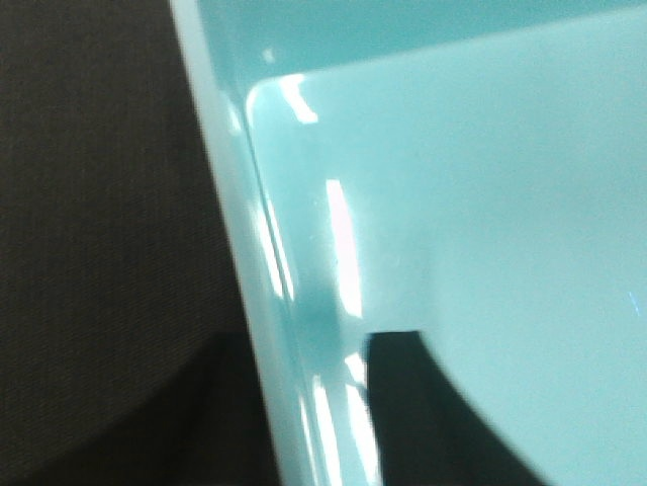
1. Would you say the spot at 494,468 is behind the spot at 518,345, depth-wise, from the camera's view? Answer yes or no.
no
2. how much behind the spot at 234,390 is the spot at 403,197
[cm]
approximately 8.5 centimeters
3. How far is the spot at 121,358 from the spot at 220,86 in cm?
approximately 11.0 centimeters
